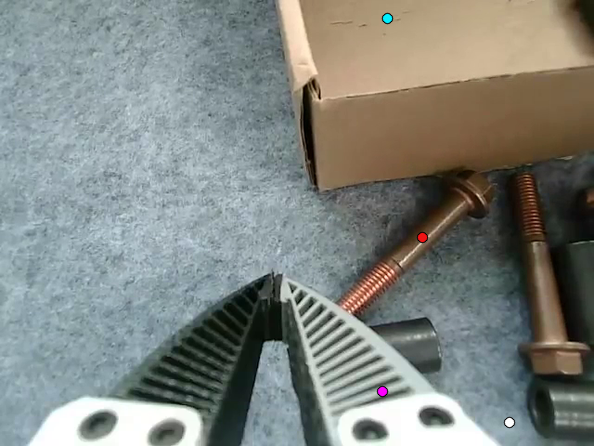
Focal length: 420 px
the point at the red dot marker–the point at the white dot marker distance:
6.4 cm
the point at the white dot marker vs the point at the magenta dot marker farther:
the point at the white dot marker
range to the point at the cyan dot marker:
19.0 cm
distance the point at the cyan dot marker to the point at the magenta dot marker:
16.8 cm
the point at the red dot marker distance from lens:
14.7 cm
